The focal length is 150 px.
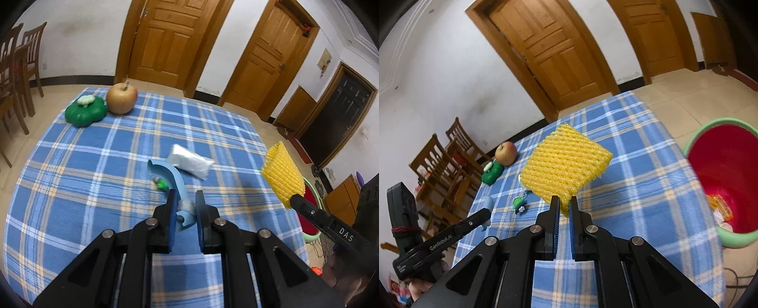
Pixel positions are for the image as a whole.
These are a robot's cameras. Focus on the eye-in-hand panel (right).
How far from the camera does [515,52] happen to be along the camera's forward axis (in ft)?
4.595

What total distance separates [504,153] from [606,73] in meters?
1.522

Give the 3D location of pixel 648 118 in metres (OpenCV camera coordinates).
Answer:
(0.166, -0.087, 0.249)

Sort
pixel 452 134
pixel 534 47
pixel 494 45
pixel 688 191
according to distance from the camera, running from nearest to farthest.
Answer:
pixel 688 191 < pixel 494 45 < pixel 534 47 < pixel 452 134

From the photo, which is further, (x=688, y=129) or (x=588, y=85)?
(x=588, y=85)

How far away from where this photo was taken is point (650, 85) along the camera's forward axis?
4.448ft

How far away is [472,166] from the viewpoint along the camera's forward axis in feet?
4.864

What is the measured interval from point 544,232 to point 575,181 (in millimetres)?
58

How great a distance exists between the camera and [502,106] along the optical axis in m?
1.695

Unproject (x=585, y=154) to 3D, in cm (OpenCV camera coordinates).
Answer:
(1.8, -0.7, 13.8)

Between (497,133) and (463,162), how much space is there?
74.3 cm

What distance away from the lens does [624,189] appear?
0.186 metres

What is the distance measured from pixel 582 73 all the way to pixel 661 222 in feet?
6.147

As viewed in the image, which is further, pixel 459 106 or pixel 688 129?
pixel 459 106

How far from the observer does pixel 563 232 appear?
188 millimetres

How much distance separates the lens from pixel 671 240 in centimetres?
10.8

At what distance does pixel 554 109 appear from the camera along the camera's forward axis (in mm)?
1945
